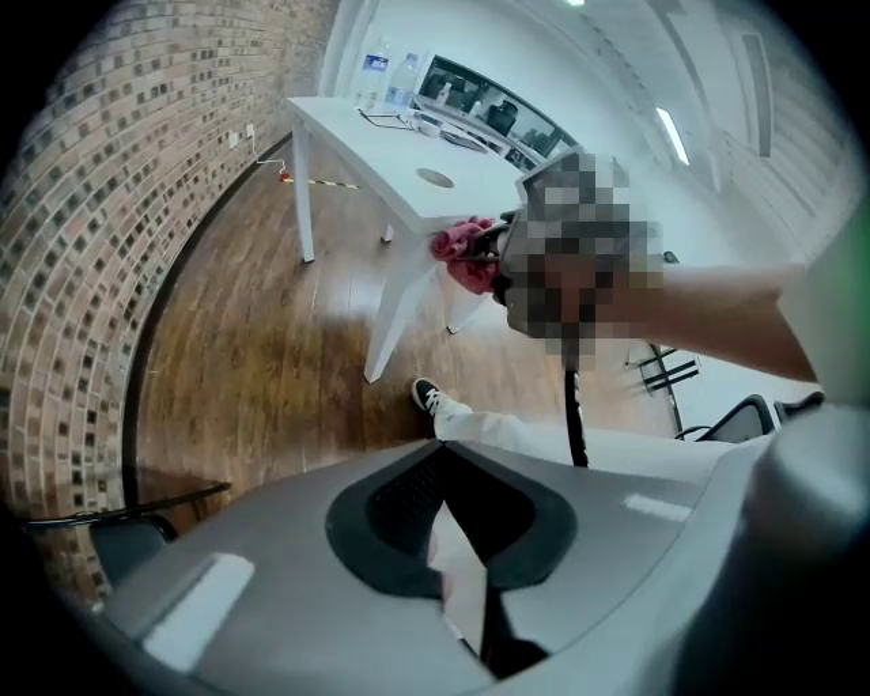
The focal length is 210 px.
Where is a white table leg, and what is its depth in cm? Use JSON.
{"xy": [301, 216], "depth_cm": 71.3}
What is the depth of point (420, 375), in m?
0.931
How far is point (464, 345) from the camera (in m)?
1.099
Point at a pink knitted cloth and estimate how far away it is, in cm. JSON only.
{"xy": [449, 245], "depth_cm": 24.6}
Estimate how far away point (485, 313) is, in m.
1.270
